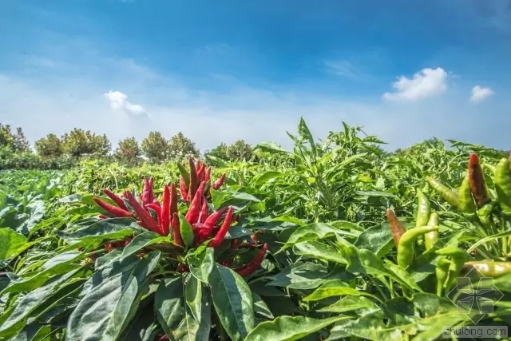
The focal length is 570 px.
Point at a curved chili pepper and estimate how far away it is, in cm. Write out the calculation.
Pixel: (477, 181)
Opposite edges: (472, 153), (482, 206)
Size in pixels = sqrt((482 - 472)**2 + (206 - 153)**2) = 54 px
Actual size ~ 7.0 cm
Depth = focal length * actual size / size in pixels = 570 * 7.0 / 54 = 73.9 cm
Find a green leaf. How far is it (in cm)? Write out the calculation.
Pixel: (335, 291)
Opposite edges: (303, 299), (377, 297)
Size in pixels = sqrt((377 - 303)**2 + (299 - 297)**2) = 74 px
Actual size ~ 9.7 cm
Depth = focal length * actual size / size in pixels = 570 * 9.7 / 74 = 74.7 cm
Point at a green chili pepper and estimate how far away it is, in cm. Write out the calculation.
Pixel: (467, 200)
Opposite edges: (465, 176), (470, 220)
Size in pixels = sqrt((470 - 465)**2 + (220 - 176)**2) = 44 px
Actual size ~ 5.8 cm
Depth = focal length * actual size / size in pixels = 570 * 5.8 / 44 = 75.1 cm
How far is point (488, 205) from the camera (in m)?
0.747
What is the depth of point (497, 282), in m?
0.675
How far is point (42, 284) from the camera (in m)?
0.943
